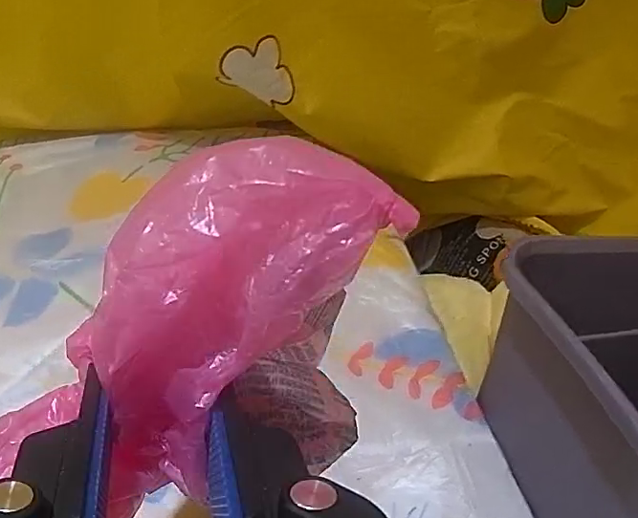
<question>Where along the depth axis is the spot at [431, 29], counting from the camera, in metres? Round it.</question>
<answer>I'd estimate 0.48 m.</answer>
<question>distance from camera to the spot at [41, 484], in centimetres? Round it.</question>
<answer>Looks like 8 cm.</answer>
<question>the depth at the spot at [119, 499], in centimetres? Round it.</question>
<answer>About 11 cm from the camera.</answer>
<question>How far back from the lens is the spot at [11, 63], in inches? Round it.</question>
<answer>17 in, roughly.</answer>
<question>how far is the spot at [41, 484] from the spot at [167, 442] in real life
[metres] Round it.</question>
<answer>Somewhere around 0.03 m.</answer>
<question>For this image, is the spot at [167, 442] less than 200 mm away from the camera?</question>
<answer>Yes</answer>
